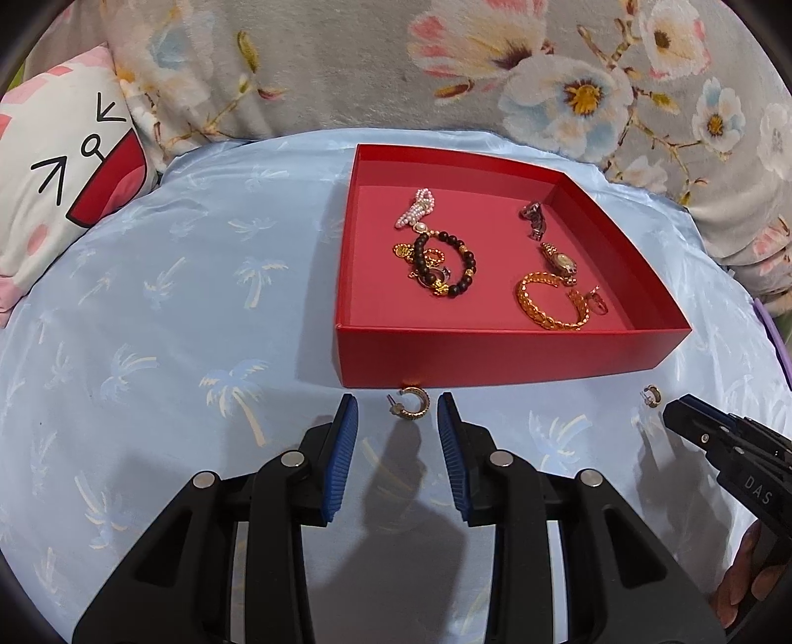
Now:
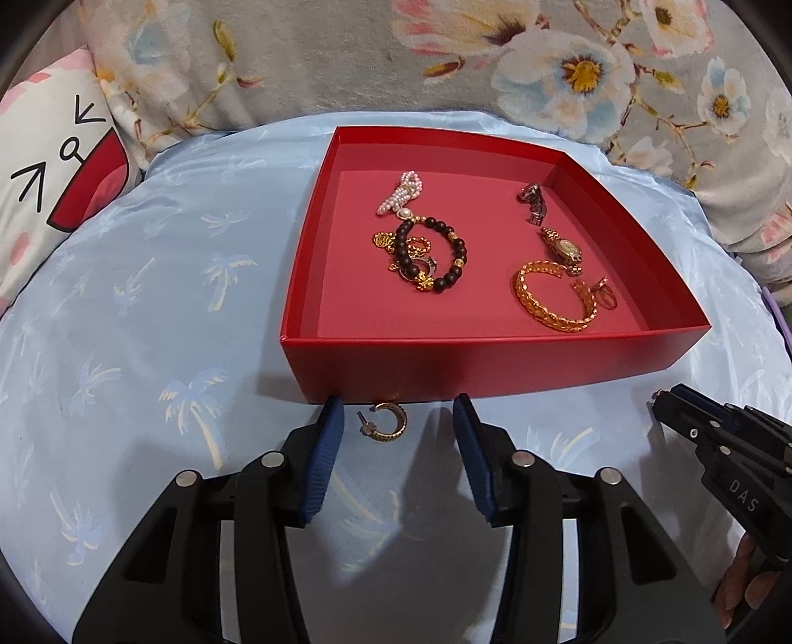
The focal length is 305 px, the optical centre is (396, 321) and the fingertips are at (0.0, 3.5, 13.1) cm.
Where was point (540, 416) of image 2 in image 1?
[540, 402]
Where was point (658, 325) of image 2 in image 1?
[643, 328]
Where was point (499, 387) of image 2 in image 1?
[506, 376]
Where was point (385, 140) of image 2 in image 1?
[401, 158]
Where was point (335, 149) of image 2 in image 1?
[356, 165]
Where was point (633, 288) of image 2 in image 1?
[622, 296]
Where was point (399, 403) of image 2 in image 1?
[423, 387]
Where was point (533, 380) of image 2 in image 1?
[534, 370]
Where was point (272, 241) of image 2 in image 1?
[300, 247]
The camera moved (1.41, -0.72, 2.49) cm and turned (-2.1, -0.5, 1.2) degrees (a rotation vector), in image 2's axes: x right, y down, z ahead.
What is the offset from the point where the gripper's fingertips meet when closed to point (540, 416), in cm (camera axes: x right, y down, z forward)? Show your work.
Match in image 1: (540, 402)
Lens distortion: noticeable, but triangulation still works here
With the camera's turn undone = (540, 402) rotated by (2.1, 0.5, -1.2) degrees = (544, 387)
Parallax in y = 387 - 416 = -29 px
Pixels from centre = 387 - 321 = 66 px
Depth = (focal length * move down - pixels from centre * move ahead) / parallax = (305 * (-0.72) - 66 * 2.49) / (-29) = (-219.6 - 164.34) / (-29) = -383.94 / (-29) = 13.2 cm
Right of the camera: about 7.0 cm
Down from the camera: about 4.6 cm
Offset = (right, down, depth) - fingertips = (7.0, 4.6, 13.2) - (0.0, 3.5, 13.1) = (7.0, 1.1, 0.1) cm
Between the fingers? no
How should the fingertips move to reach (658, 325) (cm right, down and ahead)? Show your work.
Match in image 1: (643, 328)
Lens distortion: too large to triangulate
Estimated depth: about 16.3 cm
Right of the camera: about 19.4 cm
Down from the camera: about 0.3 cm
Offset = (right, down, depth) - fingertips = (19.4, 0.3, 16.3) - (0.0, 3.5, 13.1) = (19.4, -3.2, 3.2) cm
Between the fingers? no
